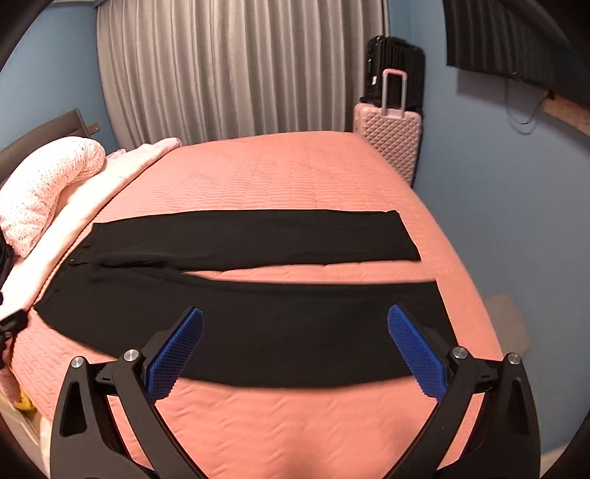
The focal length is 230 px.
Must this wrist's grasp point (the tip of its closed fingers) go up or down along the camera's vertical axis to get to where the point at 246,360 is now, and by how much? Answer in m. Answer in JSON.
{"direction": "down", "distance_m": 0.126}

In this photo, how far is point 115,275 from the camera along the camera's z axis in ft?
1.30

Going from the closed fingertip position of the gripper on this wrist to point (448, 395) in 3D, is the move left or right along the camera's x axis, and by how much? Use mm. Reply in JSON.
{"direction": "right", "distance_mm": 46}

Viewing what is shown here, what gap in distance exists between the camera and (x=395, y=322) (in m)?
0.11

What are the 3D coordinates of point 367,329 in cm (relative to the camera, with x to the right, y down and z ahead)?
(10.4, 12.8, 30.5)

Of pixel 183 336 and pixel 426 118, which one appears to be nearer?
pixel 183 336

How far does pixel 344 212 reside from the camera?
52.7 centimetres

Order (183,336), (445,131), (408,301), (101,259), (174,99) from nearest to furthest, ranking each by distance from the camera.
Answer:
(183,336)
(408,301)
(101,259)
(445,131)
(174,99)

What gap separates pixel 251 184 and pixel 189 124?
1.30 metres

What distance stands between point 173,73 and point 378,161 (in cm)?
162.6

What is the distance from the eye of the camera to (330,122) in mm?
1484

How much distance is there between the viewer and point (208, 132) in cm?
153.4

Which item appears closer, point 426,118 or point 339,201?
point 339,201

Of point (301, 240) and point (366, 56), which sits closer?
point (301, 240)

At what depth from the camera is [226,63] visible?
3.855ft

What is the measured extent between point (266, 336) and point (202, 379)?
4.45 inches

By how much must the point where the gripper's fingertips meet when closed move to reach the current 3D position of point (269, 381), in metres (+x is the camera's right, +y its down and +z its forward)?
(-0.035, 0.144, 0.125)

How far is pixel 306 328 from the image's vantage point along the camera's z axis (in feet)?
1.02

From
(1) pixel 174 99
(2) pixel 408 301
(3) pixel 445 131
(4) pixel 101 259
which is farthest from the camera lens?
(1) pixel 174 99

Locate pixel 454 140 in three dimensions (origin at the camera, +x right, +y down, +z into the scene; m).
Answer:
(0.832, -0.530, 0.897)

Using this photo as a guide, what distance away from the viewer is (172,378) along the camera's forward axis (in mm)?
71

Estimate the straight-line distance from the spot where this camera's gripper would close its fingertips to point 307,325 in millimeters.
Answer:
206

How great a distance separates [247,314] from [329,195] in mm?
397

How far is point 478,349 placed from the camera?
25.0 centimetres

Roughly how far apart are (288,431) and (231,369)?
0.11 metres

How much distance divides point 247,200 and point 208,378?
458 mm

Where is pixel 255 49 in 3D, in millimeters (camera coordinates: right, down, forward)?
(-275, -1304, 1132)
